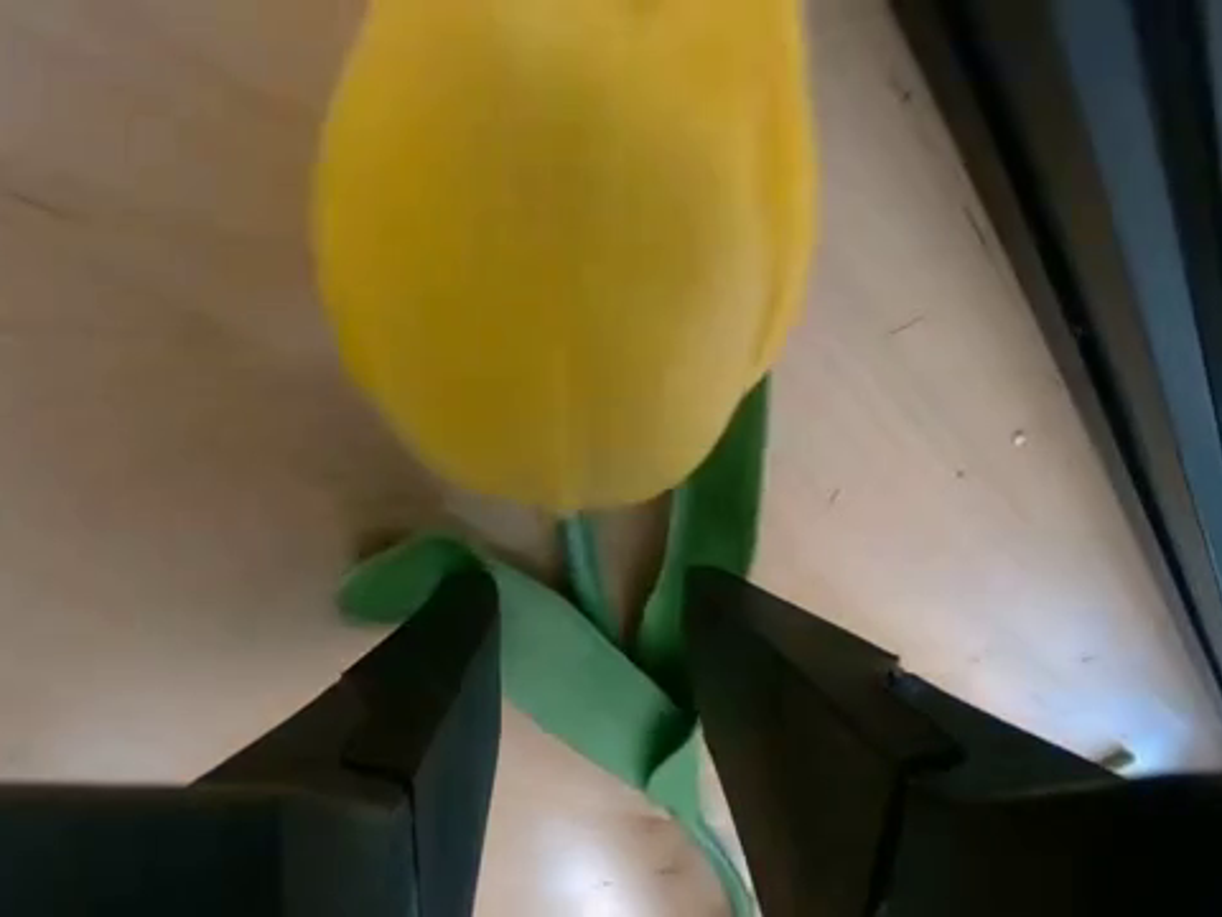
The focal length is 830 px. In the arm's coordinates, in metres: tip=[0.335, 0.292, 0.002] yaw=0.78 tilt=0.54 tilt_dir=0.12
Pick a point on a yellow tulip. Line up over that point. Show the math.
Yellow tulip: pixel (563, 243)
Going straight down, the gripper lands at: (573, 595)
Offset right in the picture ≈ -0.009 m
Offset up in the picture ≈ 0.056 m
Picture right, in the arm's axes = (cos(yaw), sin(yaw)) = (cos(0.78), sin(0.78)) = (0.711, 0.703)
Picture up, in the arm's axes = (-sin(yaw), cos(yaw)) = (-0.703, 0.711)
Move = offset right * picture right + offset up * picture up = -0.009 * (0.711, 0.703) + 0.056 * (-0.703, 0.711) = (-0.046, 0.033) m
New position = tip + move = (0.335, 0.292) + (-0.046, 0.033) = (0.289, 0.325) m
Length of the move = sqrt((-0.046)^2 + 0.033^2) = 0.057 m
Lined up before moving (within 0.02 m)? 0.057 >= 0.02, so no
